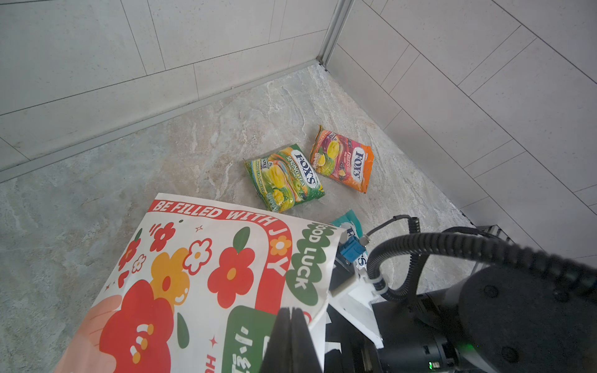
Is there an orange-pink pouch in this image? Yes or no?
Yes.
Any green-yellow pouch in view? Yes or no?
Yes.
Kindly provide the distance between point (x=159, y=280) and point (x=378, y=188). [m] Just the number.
0.511
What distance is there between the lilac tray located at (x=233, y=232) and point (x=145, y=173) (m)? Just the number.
No lilac tray in this image.
